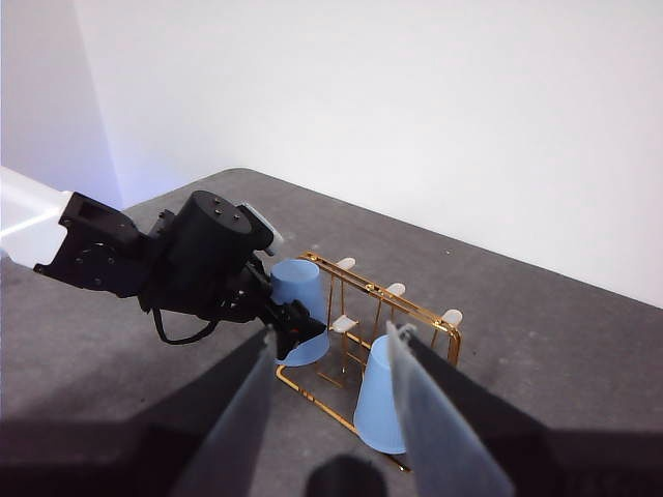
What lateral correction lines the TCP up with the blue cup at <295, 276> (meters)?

Left 0.042 meters.

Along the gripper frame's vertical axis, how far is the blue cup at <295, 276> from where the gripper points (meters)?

Down 0.119 meters.

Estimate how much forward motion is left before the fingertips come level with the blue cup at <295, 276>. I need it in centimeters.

Approximately 29.6 centimeters.

